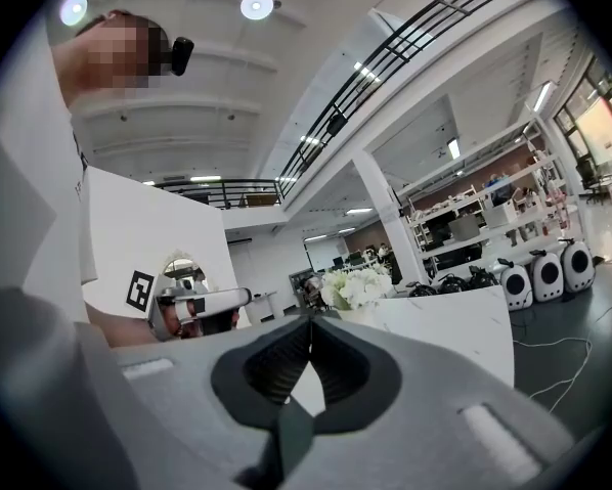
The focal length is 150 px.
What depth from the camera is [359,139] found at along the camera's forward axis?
6.209ft

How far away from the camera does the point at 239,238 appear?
4387 mm

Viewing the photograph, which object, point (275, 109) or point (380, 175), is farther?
point (275, 109)

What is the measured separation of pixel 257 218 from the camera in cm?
365.1

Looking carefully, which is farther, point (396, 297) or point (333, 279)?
point (396, 297)

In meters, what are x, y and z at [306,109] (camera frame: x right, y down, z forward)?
(0.009, -4.764, 4.418)

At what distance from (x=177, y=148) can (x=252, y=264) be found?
488.2cm

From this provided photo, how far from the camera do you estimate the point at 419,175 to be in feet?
12.079

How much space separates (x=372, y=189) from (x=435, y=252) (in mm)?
1137

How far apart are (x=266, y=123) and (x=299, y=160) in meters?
2.212

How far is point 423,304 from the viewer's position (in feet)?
1.951

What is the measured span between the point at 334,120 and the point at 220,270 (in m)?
3.234

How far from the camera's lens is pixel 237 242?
4224 millimetres

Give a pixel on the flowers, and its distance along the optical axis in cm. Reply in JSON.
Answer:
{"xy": [356, 286], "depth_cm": 29.1}

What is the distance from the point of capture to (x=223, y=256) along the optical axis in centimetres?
158.6

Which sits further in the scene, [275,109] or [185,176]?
[185,176]

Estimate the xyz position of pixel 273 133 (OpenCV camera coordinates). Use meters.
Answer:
(-0.976, -3.348, 4.002)

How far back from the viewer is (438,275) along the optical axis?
1.781m
